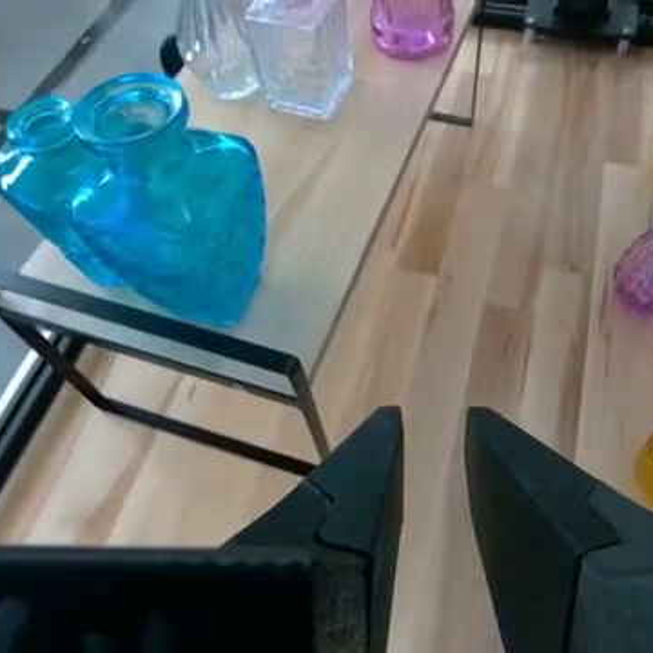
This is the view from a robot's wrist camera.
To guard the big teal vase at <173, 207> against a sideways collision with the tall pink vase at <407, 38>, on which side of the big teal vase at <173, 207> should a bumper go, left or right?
right

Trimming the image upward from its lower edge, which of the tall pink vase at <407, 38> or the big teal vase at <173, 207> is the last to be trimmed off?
the tall pink vase

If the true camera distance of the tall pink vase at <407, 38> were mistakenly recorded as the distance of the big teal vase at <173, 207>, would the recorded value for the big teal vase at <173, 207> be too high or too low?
too high

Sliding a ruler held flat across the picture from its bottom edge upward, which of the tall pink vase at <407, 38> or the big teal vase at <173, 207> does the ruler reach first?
the big teal vase

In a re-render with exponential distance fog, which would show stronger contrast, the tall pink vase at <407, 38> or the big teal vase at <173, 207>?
the big teal vase

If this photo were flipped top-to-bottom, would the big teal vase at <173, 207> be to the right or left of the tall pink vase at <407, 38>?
left

